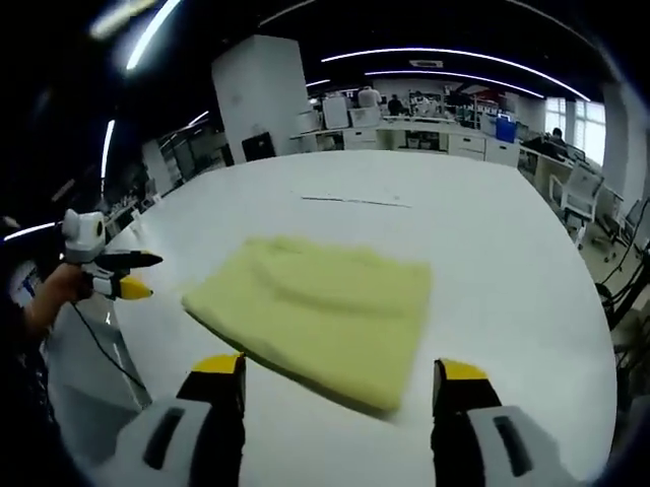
Q1. Who's closer to the camera, pixel (213, 178) or pixel (431, 421)? Answer in JSON.
A1. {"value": "pixel (431, 421)"}

Q2. Depth estimate for pixel (465, 154), please. (Unit: centimeters) Answer in JSON.
A2. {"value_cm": 167.0}

Q3. Pixel (298, 287) is how far from the camera? (Unit: centimeters) Answer in JSON.
A3. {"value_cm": 30.3}

